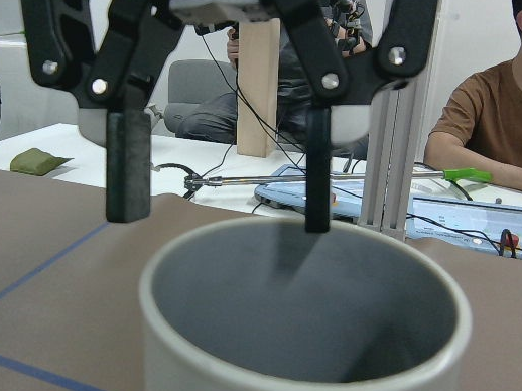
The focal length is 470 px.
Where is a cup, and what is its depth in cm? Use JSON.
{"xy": [267, 313], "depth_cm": 15.6}
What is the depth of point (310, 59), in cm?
13.6
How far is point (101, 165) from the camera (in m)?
1.27
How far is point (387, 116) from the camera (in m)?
0.61
